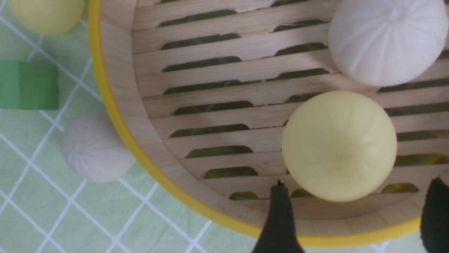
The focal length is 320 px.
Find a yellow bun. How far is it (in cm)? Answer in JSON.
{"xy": [340, 142], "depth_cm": 14.5}
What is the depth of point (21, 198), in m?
0.269
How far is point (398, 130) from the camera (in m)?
0.169
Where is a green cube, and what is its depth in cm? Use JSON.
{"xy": [28, 79], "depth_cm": 23.1}
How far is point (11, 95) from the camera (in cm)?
22.9
